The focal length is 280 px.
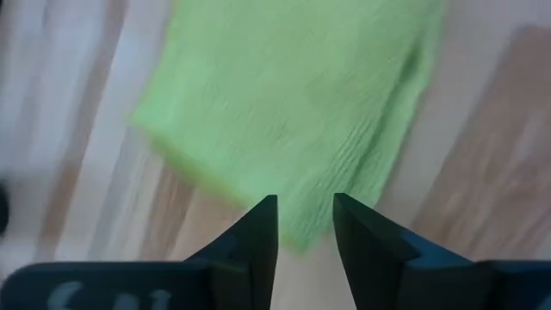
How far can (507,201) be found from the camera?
0.12 metres

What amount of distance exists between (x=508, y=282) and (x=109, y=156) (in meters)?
0.27

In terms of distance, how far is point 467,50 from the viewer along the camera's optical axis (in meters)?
0.13

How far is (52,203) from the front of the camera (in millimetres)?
282

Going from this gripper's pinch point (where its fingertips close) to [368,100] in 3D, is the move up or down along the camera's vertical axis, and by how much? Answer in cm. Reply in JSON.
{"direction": "up", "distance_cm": 5.0}

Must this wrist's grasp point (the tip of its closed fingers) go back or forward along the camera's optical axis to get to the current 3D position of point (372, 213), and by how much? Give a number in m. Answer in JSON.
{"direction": "back", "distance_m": 0.025}

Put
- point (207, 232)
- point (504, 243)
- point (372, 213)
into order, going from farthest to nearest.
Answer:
point (207, 232) → point (504, 243) → point (372, 213)

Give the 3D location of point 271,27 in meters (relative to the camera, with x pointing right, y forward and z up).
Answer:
(-0.004, 0.176, 0.083)

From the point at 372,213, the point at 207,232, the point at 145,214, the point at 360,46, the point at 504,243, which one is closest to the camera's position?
the point at 372,213

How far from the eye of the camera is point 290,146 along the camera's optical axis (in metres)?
0.17

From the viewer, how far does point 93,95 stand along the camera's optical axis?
255mm

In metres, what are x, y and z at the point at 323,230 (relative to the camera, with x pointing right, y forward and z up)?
(0.026, 0.160, -0.041)

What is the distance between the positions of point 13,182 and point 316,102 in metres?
0.37

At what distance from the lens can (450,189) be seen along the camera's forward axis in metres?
0.13

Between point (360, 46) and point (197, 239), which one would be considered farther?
point (197, 239)

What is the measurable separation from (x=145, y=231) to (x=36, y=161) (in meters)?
0.18

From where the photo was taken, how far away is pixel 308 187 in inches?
6.46

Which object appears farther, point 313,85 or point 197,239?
point 197,239

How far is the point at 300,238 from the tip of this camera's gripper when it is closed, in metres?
0.06

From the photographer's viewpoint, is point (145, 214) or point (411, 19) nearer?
point (411, 19)

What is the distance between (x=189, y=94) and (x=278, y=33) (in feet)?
0.26

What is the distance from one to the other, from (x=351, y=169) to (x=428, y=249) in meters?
0.09

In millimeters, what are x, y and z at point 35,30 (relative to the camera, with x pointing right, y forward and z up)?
(-263, 299, 138)

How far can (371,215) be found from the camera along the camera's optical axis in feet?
0.28

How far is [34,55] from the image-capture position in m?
0.30

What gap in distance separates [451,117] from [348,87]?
5.3 centimetres

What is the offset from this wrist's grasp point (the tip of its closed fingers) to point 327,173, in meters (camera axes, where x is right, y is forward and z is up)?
(0.018, 0.050, 0.010)
